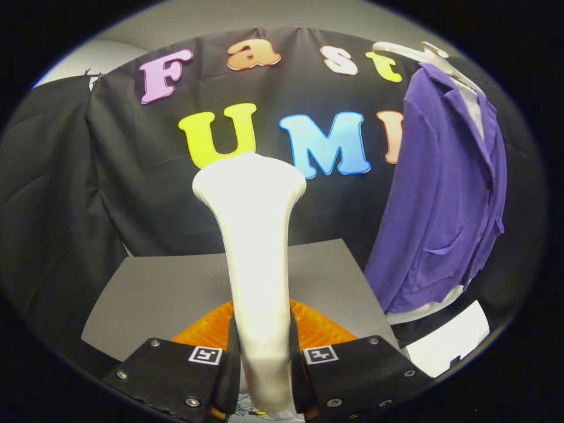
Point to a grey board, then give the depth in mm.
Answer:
(164, 287), 289 mm

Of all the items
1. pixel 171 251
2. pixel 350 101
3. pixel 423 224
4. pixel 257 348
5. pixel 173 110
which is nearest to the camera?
pixel 257 348

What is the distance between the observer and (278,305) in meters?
0.103

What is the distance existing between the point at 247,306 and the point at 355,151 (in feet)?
2.698

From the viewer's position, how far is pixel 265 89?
0.619 m

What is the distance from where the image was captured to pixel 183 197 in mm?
719

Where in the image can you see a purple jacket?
[439, 200]

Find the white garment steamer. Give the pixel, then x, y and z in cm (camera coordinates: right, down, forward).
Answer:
(254, 246), at (-1.7, 2.5, 11.7)

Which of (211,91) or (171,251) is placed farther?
(171,251)

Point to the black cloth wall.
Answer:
(134, 175)

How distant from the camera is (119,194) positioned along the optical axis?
604mm

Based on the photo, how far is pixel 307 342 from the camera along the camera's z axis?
0.075 meters

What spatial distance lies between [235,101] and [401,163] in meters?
0.655

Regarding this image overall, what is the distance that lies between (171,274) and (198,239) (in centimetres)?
50.2

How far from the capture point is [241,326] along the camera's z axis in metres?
0.094

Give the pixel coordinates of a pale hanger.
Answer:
(425, 56)

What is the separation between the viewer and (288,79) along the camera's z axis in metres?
0.604

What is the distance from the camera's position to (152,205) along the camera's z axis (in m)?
0.687

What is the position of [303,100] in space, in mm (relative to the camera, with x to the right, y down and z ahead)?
(98, -510, 652)

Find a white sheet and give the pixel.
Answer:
(448, 343)

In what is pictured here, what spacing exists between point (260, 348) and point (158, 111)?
0.868m

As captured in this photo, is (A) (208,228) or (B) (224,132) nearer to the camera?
(B) (224,132)

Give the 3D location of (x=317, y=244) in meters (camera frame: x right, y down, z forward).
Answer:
(0.074, 0.077, 0.387)
